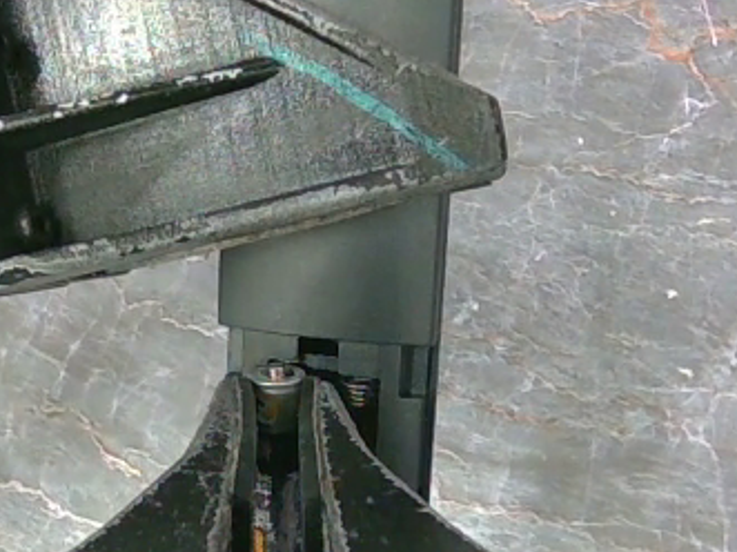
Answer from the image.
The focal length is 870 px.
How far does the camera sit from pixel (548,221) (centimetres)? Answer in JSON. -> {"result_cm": 31.0}
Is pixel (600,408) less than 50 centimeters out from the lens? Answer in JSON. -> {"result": true}
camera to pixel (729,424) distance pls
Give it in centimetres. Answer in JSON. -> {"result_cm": 28.1}
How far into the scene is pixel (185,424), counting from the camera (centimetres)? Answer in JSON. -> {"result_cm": 31.4}
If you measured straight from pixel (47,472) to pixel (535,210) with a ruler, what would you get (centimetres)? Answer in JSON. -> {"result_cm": 20.4}
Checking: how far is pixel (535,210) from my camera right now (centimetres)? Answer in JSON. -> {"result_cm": 31.2}
